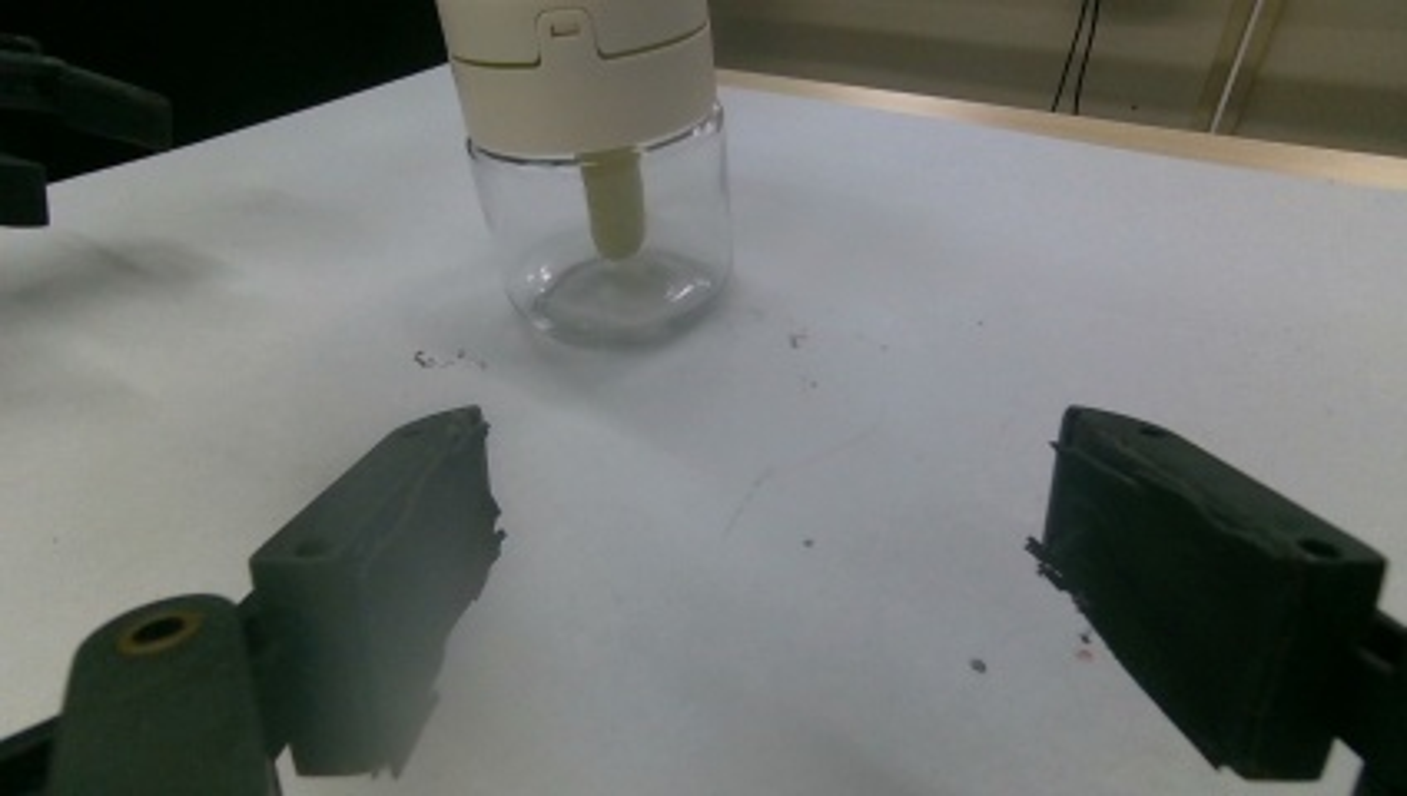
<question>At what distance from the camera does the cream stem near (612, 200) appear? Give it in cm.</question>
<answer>22.0cm.</answer>
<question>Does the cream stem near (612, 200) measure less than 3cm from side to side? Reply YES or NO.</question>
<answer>YES.</answer>
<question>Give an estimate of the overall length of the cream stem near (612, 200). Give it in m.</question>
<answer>0.034m.</answer>
